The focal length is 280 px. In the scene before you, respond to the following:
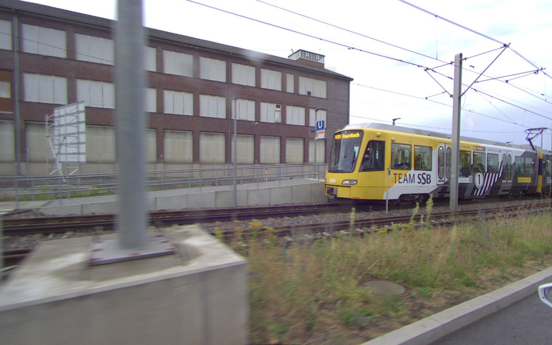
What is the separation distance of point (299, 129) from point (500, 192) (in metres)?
26.2

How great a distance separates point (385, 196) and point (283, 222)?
547cm

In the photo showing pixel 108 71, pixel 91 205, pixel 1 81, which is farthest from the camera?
pixel 1 81

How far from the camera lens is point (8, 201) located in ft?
31.5

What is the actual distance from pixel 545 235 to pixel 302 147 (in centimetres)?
3661

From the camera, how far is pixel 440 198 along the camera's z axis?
54.7ft

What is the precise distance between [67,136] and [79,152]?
1.59 metres

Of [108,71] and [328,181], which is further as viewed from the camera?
[328,181]

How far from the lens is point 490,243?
544cm

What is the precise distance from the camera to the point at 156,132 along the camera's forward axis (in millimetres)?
32141

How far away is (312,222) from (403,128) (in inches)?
315

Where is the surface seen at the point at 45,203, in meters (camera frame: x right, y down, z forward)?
(-7.83, 0.92, 9.52)

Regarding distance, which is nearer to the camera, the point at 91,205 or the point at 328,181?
the point at 91,205

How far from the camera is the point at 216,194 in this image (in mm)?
12357

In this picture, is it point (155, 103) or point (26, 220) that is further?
point (155, 103)

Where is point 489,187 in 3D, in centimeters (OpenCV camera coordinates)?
(1327, 81, 1780)

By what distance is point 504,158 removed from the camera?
746 inches

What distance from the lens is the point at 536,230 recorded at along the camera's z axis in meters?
6.53

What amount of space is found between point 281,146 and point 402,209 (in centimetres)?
2856

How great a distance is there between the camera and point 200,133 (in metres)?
34.8

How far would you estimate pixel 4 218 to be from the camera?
7.93 m

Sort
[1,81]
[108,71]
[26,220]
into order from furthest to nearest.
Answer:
[1,81], [26,220], [108,71]

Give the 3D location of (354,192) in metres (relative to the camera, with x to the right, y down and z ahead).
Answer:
(3.24, 0.73, 12.04)
